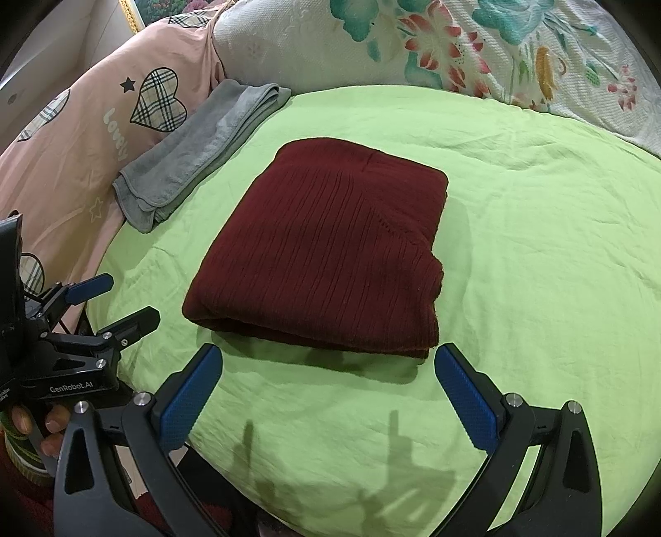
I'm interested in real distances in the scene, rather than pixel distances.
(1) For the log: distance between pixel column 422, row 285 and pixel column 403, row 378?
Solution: approx. 3.2 inches
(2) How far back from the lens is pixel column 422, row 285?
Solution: approx. 6.1 inches
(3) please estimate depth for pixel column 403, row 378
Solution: approx. 7.1 inches
